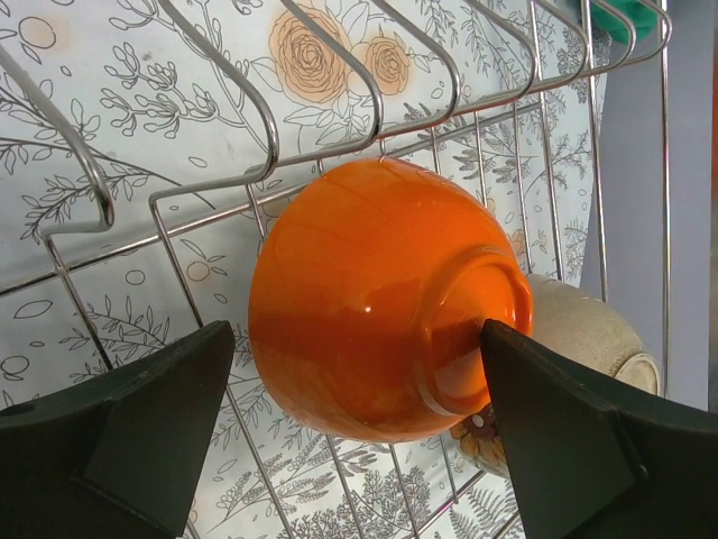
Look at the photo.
**Question:** Distance from camera to pixel x=251, y=225: does it exceed 400 mm?
**Answer:** No

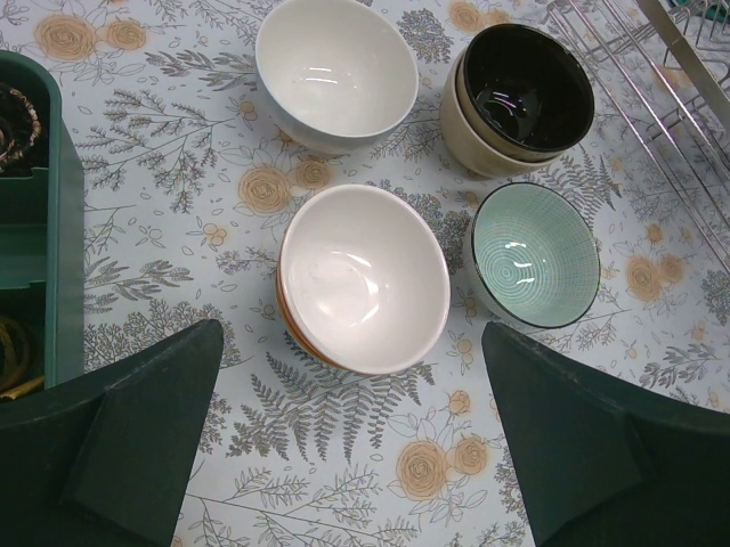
**Question:** Distance from camera to pixel x=647, y=47: does it exceed 200 mm?
**Answer:** Yes

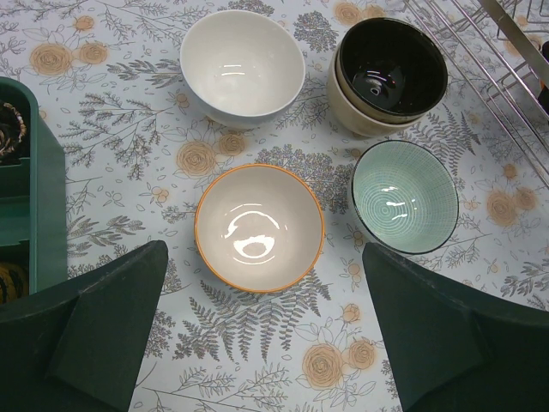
**Question:** Distance from camera to pixel x=72, y=280: does it exceed 60 mm?
**Answer:** Yes

